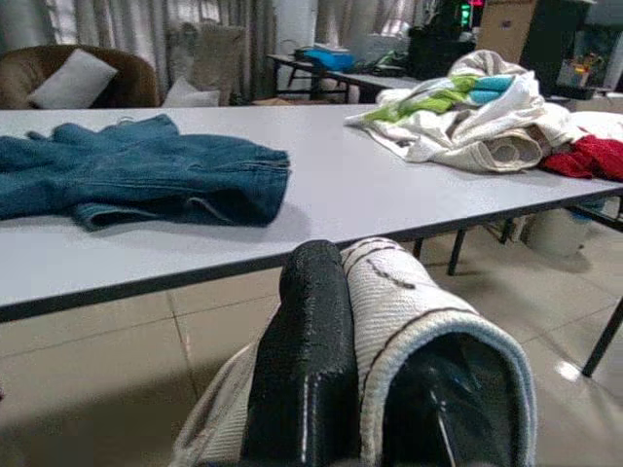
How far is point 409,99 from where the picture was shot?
0.811 meters

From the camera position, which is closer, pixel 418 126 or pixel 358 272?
pixel 358 272

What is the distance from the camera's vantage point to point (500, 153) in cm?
66.1

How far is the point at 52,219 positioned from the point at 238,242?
0.191 meters

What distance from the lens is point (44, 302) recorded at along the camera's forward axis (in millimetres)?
296

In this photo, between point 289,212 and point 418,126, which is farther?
point 418,126

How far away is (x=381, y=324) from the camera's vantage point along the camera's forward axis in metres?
0.064

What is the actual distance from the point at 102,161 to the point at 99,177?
46mm

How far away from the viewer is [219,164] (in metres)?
0.410

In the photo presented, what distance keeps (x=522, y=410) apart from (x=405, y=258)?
0.034m

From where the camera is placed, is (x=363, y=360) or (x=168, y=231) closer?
(x=363, y=360)

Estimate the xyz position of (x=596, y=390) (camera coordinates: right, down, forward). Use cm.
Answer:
(82.9, 46.3, 117.1)

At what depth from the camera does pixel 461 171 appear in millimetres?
657

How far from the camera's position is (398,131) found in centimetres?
76.1

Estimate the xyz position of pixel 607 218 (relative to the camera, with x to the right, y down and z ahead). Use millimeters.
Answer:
(807, -41, 1093)

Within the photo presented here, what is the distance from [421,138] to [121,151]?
0.466 metres

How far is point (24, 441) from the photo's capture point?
912 mm
